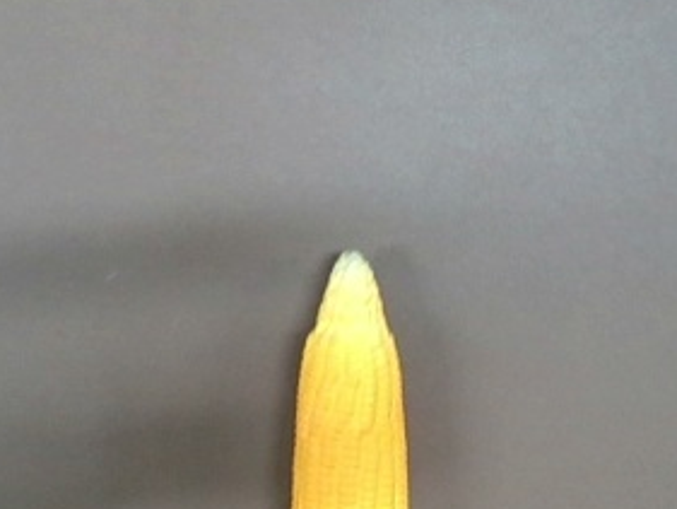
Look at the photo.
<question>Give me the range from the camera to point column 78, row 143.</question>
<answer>approximately 38.9 cm</answer>
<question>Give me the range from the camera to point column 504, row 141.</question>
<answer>approximately 38.5 cm</answer>
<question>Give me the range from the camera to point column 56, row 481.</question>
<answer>approximately 40.5 cm</answer>
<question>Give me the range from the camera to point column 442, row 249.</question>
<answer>approximately 39.1 cm</answer>
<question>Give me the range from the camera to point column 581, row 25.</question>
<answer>approximately 37.9 cm</answer>
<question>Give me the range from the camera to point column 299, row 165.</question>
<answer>approximately 38.8 cm</answer>
